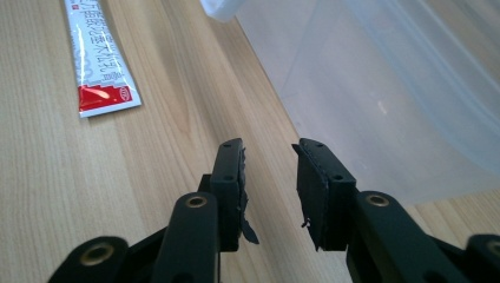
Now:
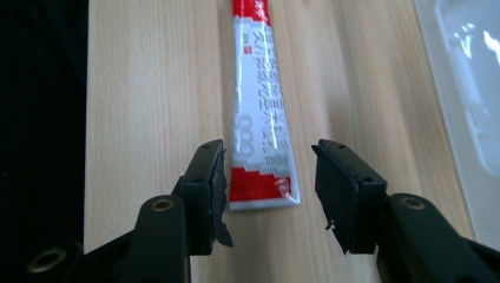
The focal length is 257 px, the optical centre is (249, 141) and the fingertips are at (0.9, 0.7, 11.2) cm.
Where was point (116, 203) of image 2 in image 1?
out of view
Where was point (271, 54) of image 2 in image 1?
[96, 8]
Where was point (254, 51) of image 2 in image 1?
[81, 7]
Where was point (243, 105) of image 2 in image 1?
[78, 43]
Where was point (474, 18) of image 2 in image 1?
out of view
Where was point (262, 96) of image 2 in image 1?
[92, 34]
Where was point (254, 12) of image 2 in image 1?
out of view
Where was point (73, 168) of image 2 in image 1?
out of view
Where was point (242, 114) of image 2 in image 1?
[78, 49]
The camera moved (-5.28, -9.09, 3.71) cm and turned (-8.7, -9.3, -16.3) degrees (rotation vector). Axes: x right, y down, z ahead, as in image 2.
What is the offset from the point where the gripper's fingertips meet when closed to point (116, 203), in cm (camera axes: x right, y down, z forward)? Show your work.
Same point in image 1: out of view, so can't triangulate
Depth ≈ 12.1 cm
Right of the camera = (x - centre x) · depth / focal length = (116 - 249) · 12.1 / 257 = -6.3 cm
Down from the camera = (y - centre y) · depth / focal length = (203 - 141) · 12.1 / 257 = 2.9 cm
Offset = (right, down, depth) - fingertips = (-6.3, 2.9, 12.1) - (0.9, 0.7, 11.2) = (-7.2, 2.2, 0.9) cm
Between the fingers? no
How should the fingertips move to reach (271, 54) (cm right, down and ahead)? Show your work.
Same point in image 1: (96, 8)
Lens distortion: small
With the camera's turn undone = (96, 8) rotated by (8.7, 9.3, 16.3) degrees = (184, -68)
Parallax in y = -68 - 54 = -122 px
Pixels from centre = -68 - 141 = -209 px
Depth = (focal length · move down - pixels from centre · move ahead) / parallax = (257 · (-9.09) - (-209) · 3.71) / (-122) = (-2336.13 - (-775.39)) / (-122) = -1560.74 / (-122) = 12.8 cm
Right of the camera = (x - centre x) · depth / focal length = (271 - 249) · 12.8 / 257 = 1.1 cm
Down from the camera = (y - centre y) · depth / focal length = (54 - 141) · 12.8 / 257 = -4.3 cm
Offset = (right, down, depth) - fingertips = (1.1, -4.3, 12.8) - (0.9, 0.7, 11.2) = (0.2, -5.0, 1.6) cm
Between the fingers? no
